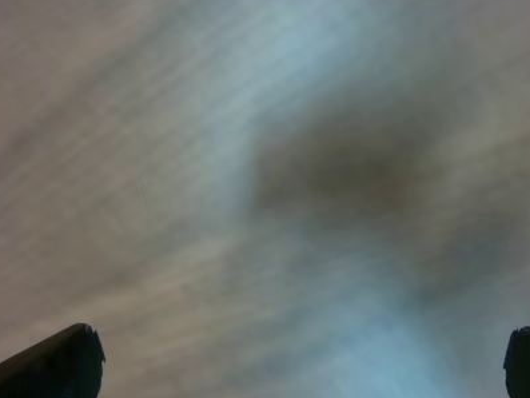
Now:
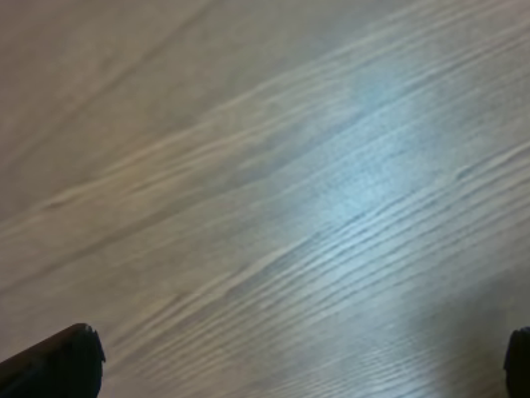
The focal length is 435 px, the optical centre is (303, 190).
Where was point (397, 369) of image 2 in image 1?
out of view
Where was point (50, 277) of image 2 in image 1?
out of view
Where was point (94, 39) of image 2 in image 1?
out of view
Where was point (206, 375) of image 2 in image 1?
out of view
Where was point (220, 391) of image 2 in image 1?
out of view
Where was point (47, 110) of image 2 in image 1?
out of view
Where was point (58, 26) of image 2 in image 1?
out of view
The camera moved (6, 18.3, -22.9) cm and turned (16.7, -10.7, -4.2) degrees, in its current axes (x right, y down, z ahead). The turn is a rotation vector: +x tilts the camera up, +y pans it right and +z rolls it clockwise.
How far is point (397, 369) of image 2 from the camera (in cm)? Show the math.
Match in image 1: out of view, so can't triangulate
Depth: about 39.4 cm
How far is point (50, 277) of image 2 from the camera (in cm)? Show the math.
Match in image 1: out of view, so can't triangulate
Depth: about 49.9 cm
